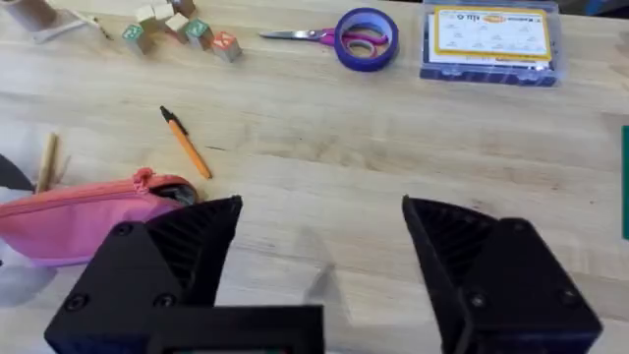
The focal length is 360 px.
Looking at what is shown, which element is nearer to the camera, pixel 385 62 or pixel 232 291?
pixel 232 291

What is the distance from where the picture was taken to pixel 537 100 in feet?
1.65

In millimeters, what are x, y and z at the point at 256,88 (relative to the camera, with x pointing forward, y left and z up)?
(551, 96, 128)

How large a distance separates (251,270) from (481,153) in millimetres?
335

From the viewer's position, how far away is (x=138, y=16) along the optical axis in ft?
1.93

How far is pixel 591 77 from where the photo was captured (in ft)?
1.68

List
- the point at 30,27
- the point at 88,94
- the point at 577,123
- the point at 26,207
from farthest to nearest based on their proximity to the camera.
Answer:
1. the point at 30,27
2. the point at 88,94
3. the point at 577,123
4. the point at 26,207

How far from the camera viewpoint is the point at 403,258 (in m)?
0.43

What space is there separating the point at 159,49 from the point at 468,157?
0.51 meters

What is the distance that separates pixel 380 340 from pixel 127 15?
664 mm

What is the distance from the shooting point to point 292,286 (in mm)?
431

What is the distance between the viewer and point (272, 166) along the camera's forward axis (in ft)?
1.63

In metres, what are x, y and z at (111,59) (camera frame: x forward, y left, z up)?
(0.598, 0.345, 0.187)

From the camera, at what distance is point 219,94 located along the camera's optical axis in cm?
55.1

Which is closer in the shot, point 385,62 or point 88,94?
point 385,62

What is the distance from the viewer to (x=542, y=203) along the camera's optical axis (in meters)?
0.45

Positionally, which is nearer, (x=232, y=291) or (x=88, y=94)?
(x=232, y=291)

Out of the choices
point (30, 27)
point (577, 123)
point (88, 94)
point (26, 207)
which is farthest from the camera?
point (30, 27)

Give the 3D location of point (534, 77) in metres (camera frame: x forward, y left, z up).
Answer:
(0.492, -0.294, 0.130)

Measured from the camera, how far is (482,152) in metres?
0.48

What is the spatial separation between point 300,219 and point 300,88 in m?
0.20

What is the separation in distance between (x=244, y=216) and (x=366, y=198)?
0.527ft

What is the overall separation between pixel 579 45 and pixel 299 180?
461mm
